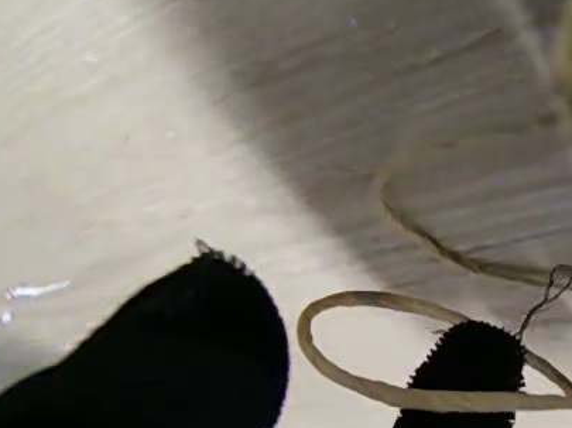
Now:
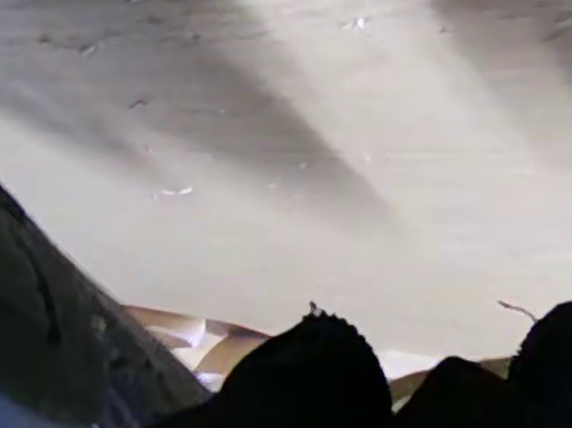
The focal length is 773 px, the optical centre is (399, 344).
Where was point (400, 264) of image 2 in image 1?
out of view
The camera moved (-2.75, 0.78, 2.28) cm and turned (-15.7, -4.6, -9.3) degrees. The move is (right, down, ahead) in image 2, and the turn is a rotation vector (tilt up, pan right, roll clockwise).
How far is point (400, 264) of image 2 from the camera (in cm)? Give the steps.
Match in image 1: out of view, so can't triangulate
Estimated depth ≈ 41.1 cm
